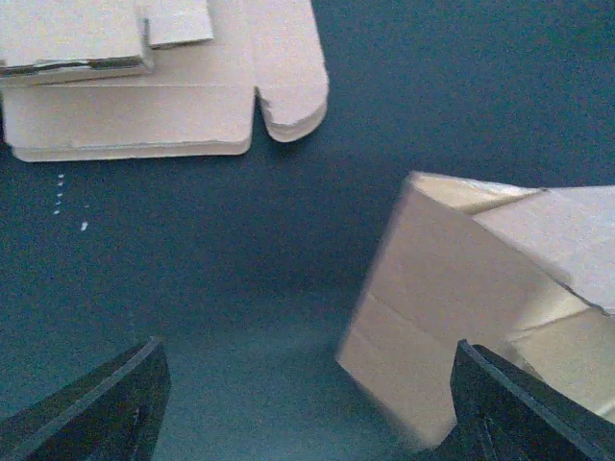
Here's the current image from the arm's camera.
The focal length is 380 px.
What is the fingertip distance to the paper box @ (447, 282)?
A. 6 cm
B. 2 cm
C. 3 cm
A
